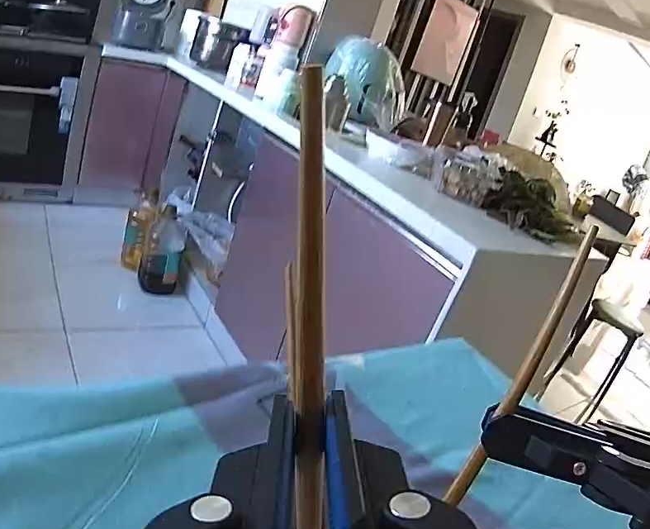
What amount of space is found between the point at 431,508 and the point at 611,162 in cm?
510.0

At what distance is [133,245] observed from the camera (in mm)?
1897

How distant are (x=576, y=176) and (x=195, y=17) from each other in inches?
142.61

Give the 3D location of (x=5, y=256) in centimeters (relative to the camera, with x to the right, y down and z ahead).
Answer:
(-124.0, -3.9, 170.4)

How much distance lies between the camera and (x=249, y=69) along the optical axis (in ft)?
6.083

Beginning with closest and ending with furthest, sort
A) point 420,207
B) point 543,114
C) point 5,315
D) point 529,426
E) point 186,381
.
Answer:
point 529,426 < point 186,381 < point 420,207 < point 5,315 < point 543,114

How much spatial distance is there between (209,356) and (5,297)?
75.6cm

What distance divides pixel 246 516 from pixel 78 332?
5.414ft

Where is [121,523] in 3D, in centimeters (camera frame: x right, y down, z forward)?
(-12.4, 15.9, 26.6)

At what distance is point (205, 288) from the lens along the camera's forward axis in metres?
1.781

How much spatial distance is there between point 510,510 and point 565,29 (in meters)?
4.557

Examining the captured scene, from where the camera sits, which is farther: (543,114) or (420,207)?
(543,114)

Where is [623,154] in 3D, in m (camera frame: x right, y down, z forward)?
(2.897, -1.071, 4.246)

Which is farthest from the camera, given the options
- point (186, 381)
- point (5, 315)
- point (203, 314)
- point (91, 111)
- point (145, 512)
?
point (91, 111)

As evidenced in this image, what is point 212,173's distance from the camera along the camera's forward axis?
1.795 metres

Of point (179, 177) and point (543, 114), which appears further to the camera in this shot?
point (543, 114)

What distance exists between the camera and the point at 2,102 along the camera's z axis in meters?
1.836

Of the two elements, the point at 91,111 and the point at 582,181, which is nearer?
the point at 91,111

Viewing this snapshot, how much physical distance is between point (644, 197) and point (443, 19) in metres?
2.560

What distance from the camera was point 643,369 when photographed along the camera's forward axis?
3.210 meters

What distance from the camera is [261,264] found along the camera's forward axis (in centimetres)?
142.6

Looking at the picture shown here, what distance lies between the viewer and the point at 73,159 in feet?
7.095

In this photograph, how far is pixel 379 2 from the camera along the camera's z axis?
179.6 cm
